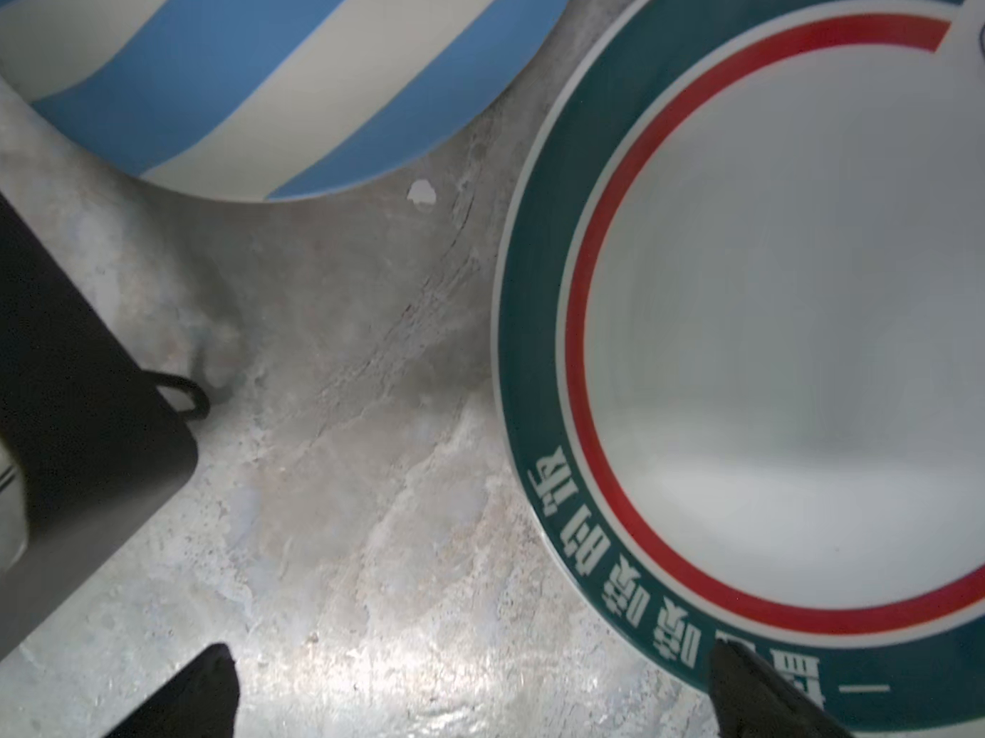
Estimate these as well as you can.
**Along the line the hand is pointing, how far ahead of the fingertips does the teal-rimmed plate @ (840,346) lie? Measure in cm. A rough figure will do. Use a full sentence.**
For the fingertips to be even with the teal-rimmed plate @ (840,346), the arm must advance 7 centimetres.

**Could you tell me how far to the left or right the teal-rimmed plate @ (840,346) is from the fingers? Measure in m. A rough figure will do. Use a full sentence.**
Centering the tool tip on the teal-rimmed plate @ (840,346) calls for a sideways translation of 0.11 metres right.

